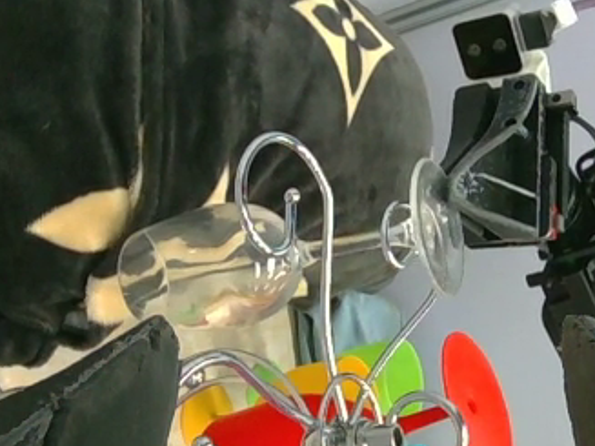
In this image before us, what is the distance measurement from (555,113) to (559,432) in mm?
624

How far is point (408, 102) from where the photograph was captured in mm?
699

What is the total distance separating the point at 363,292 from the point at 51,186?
1.791 feet

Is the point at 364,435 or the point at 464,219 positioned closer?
the point at 364,435

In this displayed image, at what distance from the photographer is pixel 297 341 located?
836 mm

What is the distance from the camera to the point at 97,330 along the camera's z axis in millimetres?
488

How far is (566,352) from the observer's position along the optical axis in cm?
13.8

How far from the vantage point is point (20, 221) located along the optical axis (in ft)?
1.420

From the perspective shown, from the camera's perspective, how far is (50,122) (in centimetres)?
42.8

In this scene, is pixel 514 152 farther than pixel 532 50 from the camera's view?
No

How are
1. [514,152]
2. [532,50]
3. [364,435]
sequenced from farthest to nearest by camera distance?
[532,50] > [514,152] > [364,435]

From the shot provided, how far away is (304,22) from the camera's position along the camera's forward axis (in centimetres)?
57.0

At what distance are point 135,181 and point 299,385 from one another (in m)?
0.241

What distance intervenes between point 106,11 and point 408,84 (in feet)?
1.139

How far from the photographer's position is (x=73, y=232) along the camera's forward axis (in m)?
0.444

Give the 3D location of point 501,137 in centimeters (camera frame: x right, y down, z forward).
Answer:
(11.3, -4.8, 38.8)

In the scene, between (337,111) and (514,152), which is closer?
(514,152)

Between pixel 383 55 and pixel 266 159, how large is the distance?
0.197 meters

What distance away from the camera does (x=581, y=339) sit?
12.9 cm

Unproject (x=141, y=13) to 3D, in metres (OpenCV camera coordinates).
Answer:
(-0.095, -0.129, 0.452)

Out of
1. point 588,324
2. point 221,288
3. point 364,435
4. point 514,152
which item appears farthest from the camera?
point 514,152

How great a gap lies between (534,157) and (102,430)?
13.69 inches

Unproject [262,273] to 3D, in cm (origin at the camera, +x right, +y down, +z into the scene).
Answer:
(-1.8, 2.7, 37.9)
